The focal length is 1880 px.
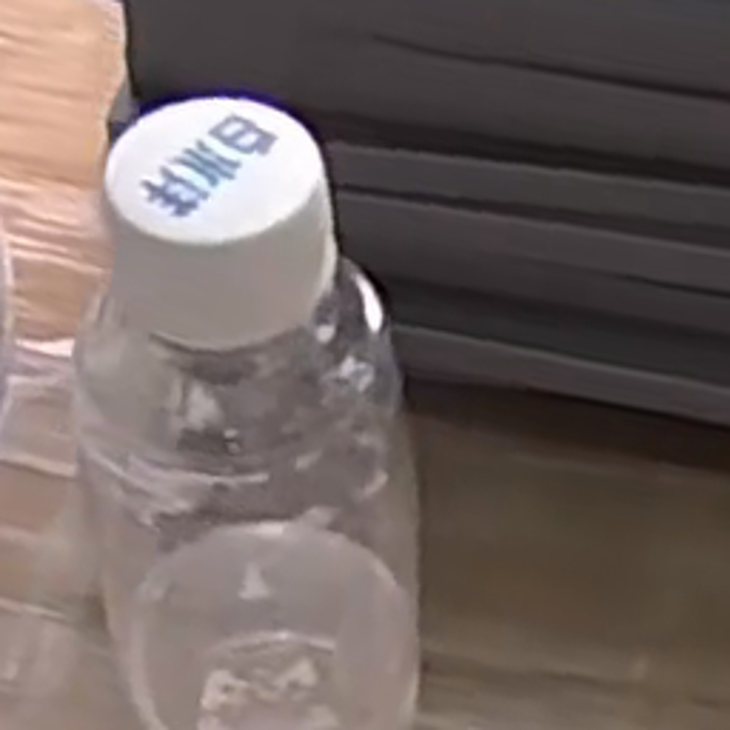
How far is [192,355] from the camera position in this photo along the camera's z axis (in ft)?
0.921

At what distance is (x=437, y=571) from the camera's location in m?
0.460

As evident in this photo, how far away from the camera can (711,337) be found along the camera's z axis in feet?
1.837

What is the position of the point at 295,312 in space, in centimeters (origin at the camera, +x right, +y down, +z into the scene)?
(-1.0, -0.8, 28.1)

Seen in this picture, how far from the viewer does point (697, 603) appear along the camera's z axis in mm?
450

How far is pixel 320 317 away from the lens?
28.3 cm

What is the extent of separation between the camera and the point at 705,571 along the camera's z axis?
46.5cm

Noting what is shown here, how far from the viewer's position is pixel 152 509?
28.6 cm

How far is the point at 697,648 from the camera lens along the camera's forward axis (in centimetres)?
43.4

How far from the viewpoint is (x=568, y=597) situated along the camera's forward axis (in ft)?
1.481
